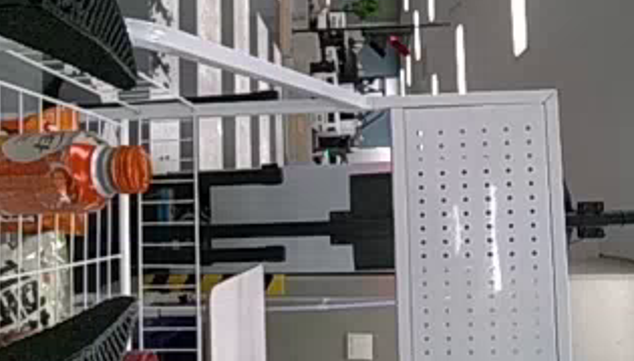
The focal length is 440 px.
<question>How far does point [546, 93] lie from the point of view of this shot? (Unit: m) A rough figure will do.</question>
<answer>0.51</answer>
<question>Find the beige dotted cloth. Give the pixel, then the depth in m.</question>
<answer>No beige dotted cloth in view</answer>
<question>Would you say point [258, 63] is behind point [75, 192], depth-wise, from the camera's view?</question>
<answer>Yes</answer>
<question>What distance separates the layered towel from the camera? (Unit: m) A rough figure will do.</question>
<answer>Layered towel not visible</answer>
<question>Do you have the orange bottle in sight?</question>
<answer>Yes</answer>
